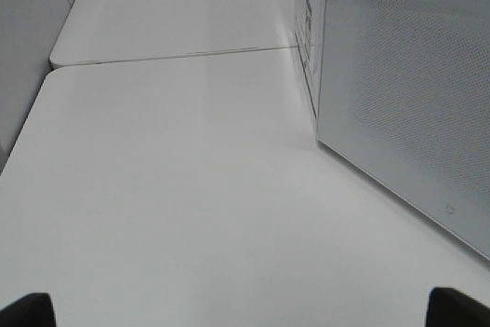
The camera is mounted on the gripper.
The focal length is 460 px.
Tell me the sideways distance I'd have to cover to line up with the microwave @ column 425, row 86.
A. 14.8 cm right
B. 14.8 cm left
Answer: A. 14.8 cm right
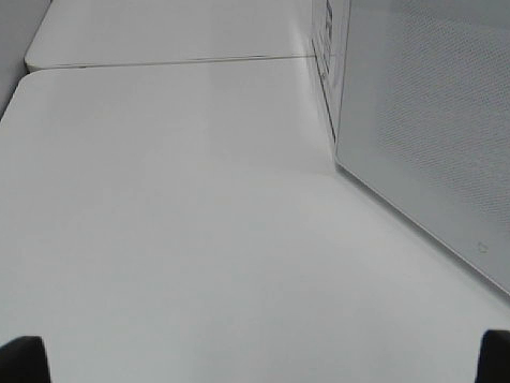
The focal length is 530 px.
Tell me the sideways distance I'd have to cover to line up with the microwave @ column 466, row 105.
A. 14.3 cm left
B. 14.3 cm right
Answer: B. 14.3 cm right
